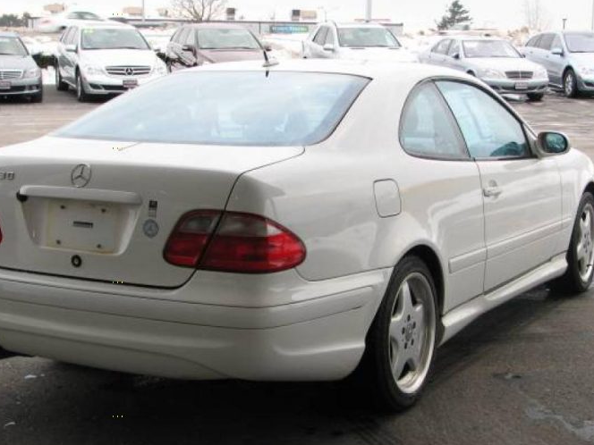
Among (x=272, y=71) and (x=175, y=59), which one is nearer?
(x=272, y=71)

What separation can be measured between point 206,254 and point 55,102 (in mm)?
18773

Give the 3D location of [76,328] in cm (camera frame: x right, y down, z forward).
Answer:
(-82, 39, 348)

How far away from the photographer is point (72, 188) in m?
3.50

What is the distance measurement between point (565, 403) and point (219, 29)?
18271 mm

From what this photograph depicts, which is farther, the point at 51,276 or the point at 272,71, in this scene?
the point at 272,71

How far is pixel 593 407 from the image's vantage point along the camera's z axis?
13.4 feet

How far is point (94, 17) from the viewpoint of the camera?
51771 millimetres

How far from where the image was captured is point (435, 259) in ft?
13.6

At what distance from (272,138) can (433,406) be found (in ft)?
4.47

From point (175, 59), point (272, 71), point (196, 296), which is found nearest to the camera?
point (196, 296)

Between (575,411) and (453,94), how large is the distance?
1.70 metres

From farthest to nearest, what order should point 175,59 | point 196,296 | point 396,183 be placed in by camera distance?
point 175,59
point 396,183
point 196,296

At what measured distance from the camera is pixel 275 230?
10.9 feet

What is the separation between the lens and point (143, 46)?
70.1 feet

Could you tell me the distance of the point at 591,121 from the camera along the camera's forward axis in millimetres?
18409

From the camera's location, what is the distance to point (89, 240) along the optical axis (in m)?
3.49

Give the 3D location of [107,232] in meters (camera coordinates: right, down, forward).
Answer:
(-0.70, 0.04, 3.47)

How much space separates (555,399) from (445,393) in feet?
1.58

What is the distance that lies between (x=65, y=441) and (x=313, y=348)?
3.54ft

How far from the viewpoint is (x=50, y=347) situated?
3.58 metres

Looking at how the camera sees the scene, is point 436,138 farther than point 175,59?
No

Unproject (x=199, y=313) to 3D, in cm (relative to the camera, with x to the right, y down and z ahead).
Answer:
(-34, 32, 330)
